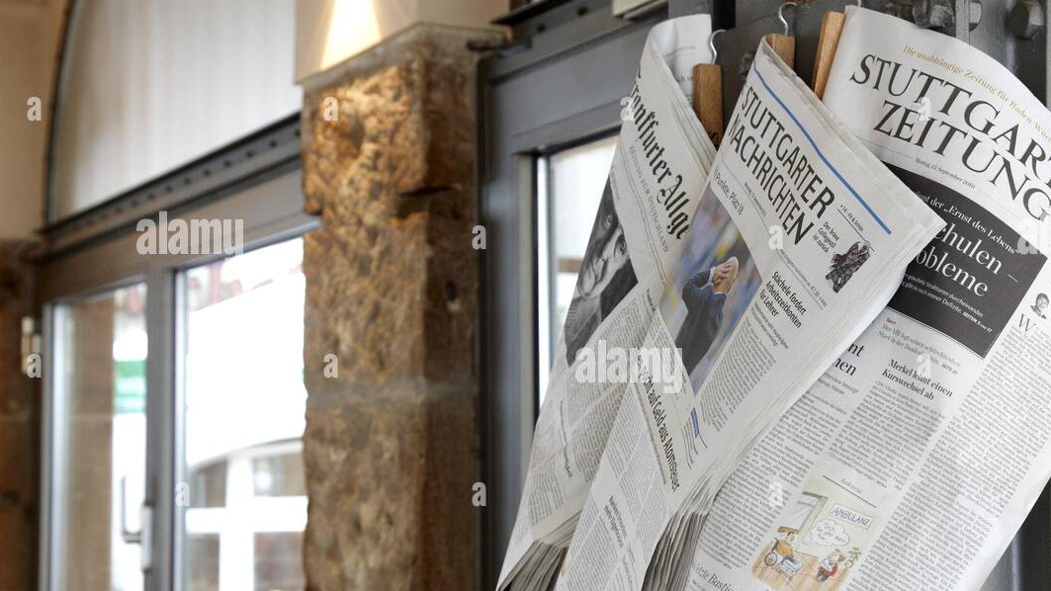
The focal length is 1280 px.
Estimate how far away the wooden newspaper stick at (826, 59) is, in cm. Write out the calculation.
Edge pixels: (837, 11), (814, 93)
True size: about 5.0 cm
Size in the image = sqrt((837 - 814)^2 + (93 - 11)^2) = 85 px
Distance from the camera = focal length * true size / size in the image = 1280 * 5.0 / 85 = 75.3 cm
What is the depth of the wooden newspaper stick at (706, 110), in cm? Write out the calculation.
Edge pixels: (714, 63), (716, 147)
True size: about 5.3 cm
Size in the image = sqrt((716 - 714)^2 + (147 - 63)^2) = 84 px
Distance from the camera = focal length * true size / size in the image = 1280 * 5.3 / 84 = 80.8 cm
